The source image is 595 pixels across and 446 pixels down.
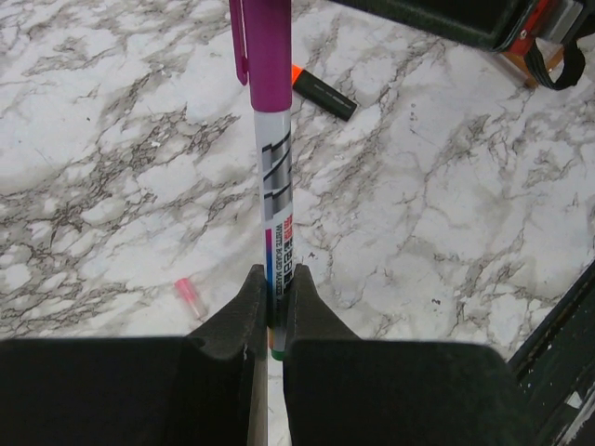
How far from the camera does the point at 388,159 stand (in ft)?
1.350

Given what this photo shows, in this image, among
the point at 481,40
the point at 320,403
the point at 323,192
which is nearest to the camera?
the point at 320,403

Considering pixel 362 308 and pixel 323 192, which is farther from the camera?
pixel 323 192

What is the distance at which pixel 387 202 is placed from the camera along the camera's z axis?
39.7 cm

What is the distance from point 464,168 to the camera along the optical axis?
425 millimetres

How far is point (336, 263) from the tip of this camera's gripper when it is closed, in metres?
0.224

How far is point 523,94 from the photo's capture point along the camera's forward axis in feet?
1.548

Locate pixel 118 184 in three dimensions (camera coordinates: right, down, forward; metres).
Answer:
(-0.178, -0.042, 0.355)

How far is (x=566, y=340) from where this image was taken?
383 millimetres

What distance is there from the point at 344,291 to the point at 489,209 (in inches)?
7.85

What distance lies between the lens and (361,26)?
459 millimetres

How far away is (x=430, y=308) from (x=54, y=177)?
0.393m

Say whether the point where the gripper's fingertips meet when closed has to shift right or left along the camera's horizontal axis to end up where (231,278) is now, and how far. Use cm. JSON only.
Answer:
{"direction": "left", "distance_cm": 5.9}

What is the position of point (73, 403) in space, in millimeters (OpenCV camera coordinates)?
(-19, 15, 30)

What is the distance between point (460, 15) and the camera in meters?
0.083

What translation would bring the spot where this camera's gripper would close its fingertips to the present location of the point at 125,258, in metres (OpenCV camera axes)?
(-0.156, 0.010, 0.188)

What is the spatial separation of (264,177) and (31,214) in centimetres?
32.8

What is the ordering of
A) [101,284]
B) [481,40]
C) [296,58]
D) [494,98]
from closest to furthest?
[481,40] < [101,284] < [296,58] < [494,98]

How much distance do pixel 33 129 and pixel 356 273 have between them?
0.352 m

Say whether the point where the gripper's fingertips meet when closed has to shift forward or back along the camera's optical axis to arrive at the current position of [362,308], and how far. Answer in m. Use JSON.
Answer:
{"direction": "forward", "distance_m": 0.211}

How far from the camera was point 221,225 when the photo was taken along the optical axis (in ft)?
1.183

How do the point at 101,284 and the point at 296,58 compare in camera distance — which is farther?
the point at 296,58

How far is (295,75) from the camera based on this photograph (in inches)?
15.94

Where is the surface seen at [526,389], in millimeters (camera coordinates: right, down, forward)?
(228, 164, 363)

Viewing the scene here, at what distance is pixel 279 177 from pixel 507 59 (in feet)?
1.690

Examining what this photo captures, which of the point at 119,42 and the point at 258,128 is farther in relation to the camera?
the point at 119,42

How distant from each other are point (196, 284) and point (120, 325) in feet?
0.241
